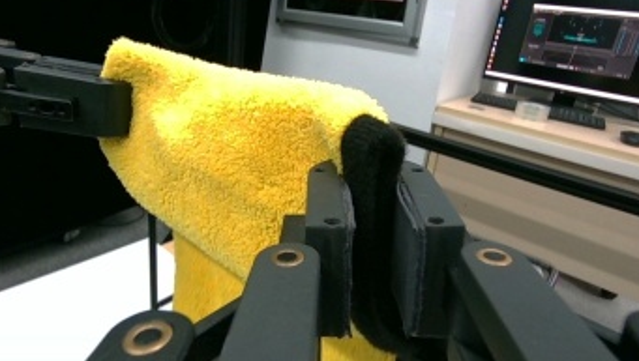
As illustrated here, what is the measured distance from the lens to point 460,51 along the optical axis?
1365mm

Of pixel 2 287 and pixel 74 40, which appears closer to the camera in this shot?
pixel 74 40

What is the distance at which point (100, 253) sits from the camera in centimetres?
162.3

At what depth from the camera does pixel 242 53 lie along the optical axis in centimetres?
149.9

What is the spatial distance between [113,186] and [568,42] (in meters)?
1.821

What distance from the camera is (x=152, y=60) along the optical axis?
0.165 m

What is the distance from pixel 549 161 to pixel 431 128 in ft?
1.232

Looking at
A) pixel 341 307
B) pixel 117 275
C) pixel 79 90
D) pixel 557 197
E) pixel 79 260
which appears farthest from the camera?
pixel 79 260

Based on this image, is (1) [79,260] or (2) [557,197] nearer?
(2) [557,197]

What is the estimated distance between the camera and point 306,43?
1.582 metres

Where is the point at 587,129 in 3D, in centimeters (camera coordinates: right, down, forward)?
(84.3, -16.0, 124.8)

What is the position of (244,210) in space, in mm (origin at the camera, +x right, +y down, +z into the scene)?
(-26, 10, 145)

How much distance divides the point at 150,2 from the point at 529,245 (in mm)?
1480

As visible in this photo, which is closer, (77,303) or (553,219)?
(77,303)

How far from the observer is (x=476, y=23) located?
1.404m

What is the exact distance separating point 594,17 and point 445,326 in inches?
65.67

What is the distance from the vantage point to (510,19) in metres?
1.513

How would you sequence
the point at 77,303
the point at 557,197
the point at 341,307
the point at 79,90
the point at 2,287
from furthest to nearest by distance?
the point at 2,287
the point at 557,197
the point at 77,303
the point at 79,90
the point at 341,307

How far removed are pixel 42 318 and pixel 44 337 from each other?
0.032 meters

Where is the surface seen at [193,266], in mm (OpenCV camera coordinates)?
(-55, 38, 182)

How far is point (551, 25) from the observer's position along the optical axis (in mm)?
1430

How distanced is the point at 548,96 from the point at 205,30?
136.3 cm

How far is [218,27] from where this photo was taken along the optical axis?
4.768 feet
